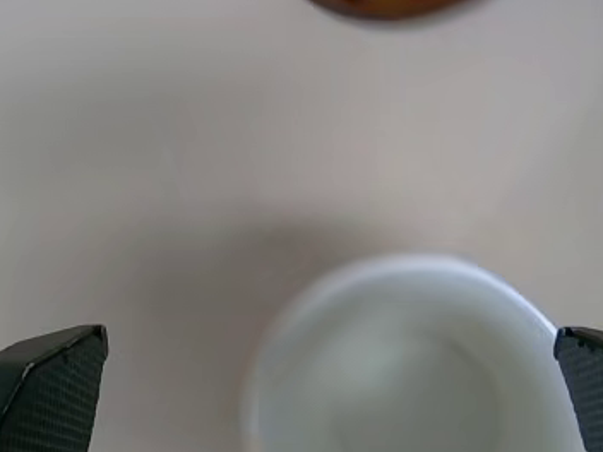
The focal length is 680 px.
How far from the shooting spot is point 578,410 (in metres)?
0.099

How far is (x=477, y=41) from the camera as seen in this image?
250mm

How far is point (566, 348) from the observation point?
0.327 ft

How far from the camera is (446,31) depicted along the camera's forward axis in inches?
9.95

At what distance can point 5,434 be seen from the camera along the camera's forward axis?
0.064 meters

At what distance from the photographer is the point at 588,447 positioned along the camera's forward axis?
0.315 feet

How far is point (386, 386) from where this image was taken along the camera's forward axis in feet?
0.683

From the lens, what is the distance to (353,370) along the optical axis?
0.211 metres
